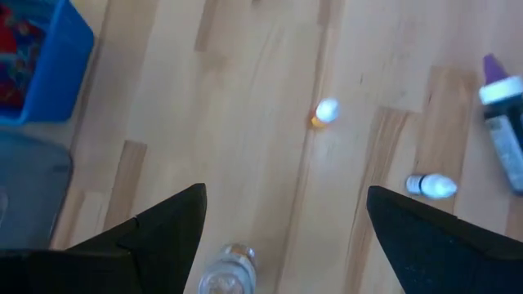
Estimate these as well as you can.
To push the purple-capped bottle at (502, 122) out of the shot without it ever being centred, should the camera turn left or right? left
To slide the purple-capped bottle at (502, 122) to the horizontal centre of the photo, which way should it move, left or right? left
